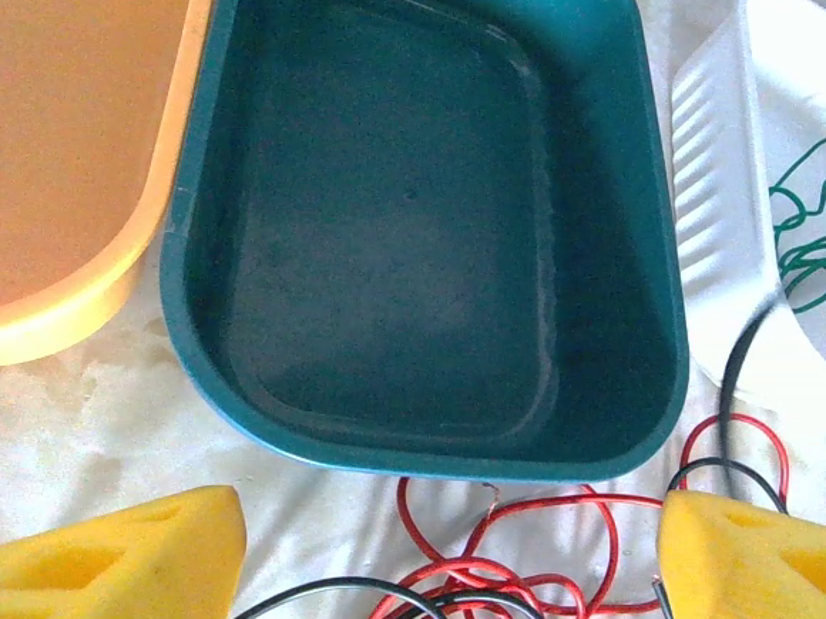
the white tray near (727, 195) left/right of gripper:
Right.
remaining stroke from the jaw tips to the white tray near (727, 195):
193 mm.
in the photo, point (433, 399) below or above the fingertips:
Above.
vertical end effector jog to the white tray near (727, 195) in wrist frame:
Up: 7 mm.
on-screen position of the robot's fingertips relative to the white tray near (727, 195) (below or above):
Below.
